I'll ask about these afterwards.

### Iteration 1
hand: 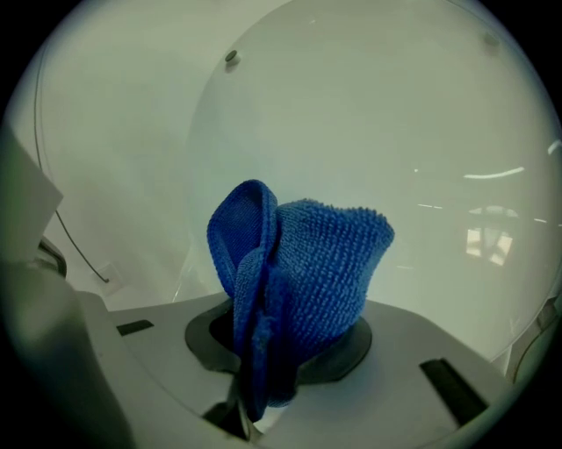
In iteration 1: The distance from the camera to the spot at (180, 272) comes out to 15 cm.

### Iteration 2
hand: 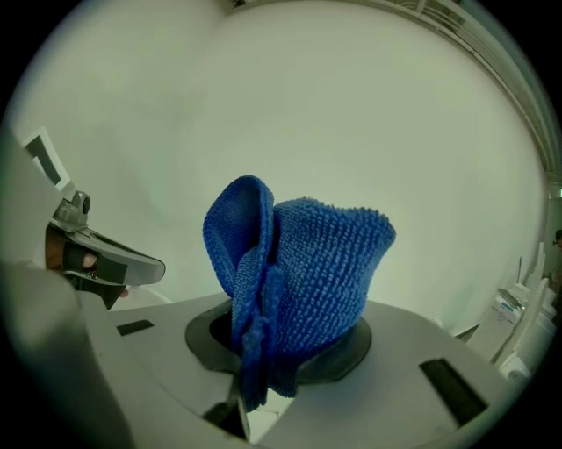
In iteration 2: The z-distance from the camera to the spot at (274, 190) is 39 cm.
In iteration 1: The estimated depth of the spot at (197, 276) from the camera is 15 cm.
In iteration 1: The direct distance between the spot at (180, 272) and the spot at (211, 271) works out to 5 cm.
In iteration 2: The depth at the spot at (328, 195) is 39 cm.
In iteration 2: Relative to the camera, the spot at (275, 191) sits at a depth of 39 cm.
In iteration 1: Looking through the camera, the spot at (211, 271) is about 15 cm away.
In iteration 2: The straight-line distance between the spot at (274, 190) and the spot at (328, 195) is 17 cm.
